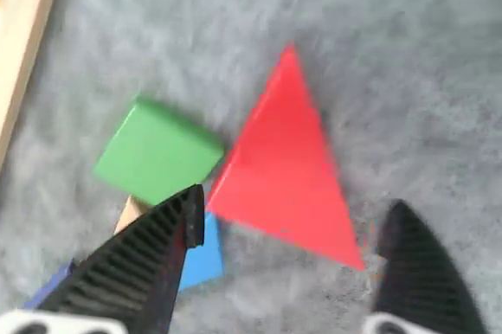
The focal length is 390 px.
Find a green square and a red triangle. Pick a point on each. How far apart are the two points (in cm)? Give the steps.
Green square: at (158, 153), depth ≈ 13.8 cm
Red triangle: at (278, 188), depth ≈ 14.1 cm
Offset across the image ≈ 4.4 cm
Depth offset = 14.1 - 13.8 = 0.3 cm
Total distance = √(offset across the image² + depth offset²) = √(4.4² + 0.3²) = 4.4 cm
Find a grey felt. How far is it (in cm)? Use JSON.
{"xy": [183, 16], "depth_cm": 12.2}
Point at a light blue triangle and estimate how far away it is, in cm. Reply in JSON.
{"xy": [202, 266], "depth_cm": 16.3}
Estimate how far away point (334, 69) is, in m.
0.127
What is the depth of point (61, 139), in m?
0.144
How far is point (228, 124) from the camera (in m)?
0.139
